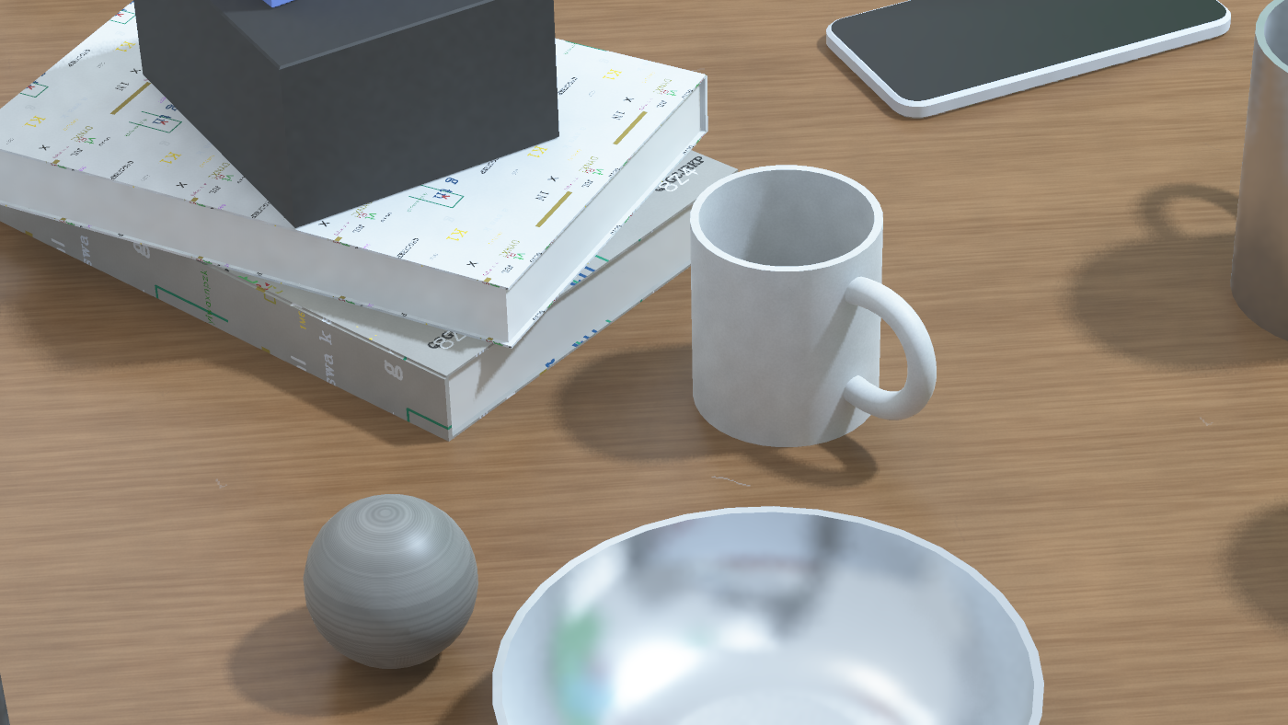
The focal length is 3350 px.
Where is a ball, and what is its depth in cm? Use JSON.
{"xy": [390, 581], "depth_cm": 105.4}
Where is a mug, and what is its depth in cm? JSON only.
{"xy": [799, 320], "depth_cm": 114.9}
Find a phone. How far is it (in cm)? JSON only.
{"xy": [1006, 44], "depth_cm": 138.6}
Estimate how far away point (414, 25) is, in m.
1.19
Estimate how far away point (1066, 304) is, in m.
1.25
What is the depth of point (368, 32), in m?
1.18
